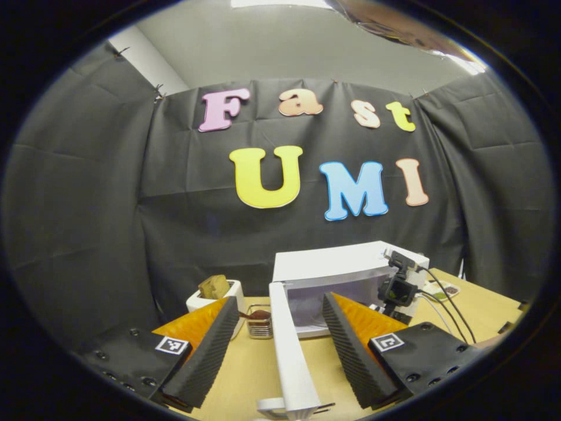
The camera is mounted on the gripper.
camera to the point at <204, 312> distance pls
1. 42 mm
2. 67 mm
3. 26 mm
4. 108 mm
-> 4
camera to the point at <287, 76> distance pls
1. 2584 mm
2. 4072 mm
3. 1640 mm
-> 3
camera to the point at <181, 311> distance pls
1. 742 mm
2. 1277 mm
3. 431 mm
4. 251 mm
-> 1
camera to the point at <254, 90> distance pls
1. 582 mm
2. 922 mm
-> 2
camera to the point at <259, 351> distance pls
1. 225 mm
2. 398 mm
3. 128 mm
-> 2
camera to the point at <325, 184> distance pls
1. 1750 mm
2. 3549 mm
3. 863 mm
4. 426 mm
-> 3
